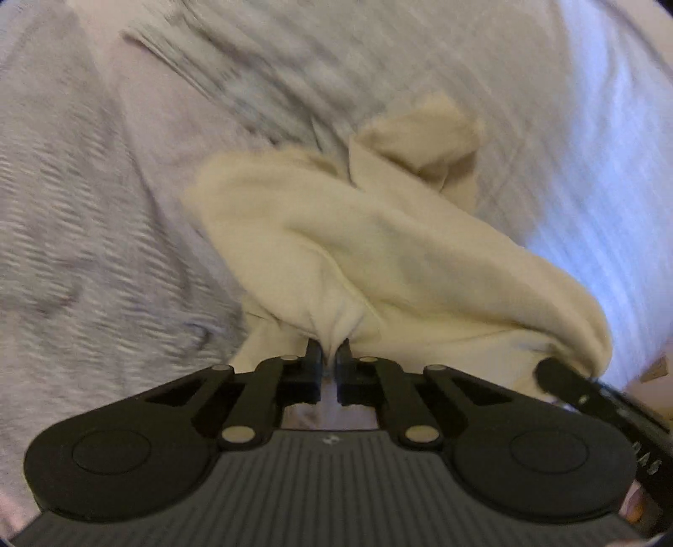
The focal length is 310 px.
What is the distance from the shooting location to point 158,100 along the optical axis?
194 mm

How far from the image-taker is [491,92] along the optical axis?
22.4cm

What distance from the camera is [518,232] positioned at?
255mm

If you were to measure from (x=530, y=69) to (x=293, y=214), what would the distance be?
27.9cm

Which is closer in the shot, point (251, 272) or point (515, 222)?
point (251, 272)

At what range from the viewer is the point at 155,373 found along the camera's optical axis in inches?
7.18

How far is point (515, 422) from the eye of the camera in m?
0.063

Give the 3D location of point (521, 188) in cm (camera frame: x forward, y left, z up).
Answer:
(24.6, -17.1, 8.3)

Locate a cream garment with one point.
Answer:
(379,236)

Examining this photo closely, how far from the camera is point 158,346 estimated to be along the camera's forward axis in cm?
18.8

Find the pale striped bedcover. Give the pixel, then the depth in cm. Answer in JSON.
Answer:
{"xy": [84, 211], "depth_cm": 17.5}

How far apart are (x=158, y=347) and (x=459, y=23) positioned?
0.368m

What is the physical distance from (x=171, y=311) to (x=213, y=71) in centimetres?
19.6

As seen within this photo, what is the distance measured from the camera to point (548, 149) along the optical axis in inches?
9.15

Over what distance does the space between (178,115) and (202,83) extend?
37 mm

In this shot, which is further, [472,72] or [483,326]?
[472,72]

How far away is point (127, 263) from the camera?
184 millimetres

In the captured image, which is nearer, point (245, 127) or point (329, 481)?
point (329, 481)

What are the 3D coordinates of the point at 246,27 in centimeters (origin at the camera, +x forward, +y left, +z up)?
(19.3, 7.5, 20.9)
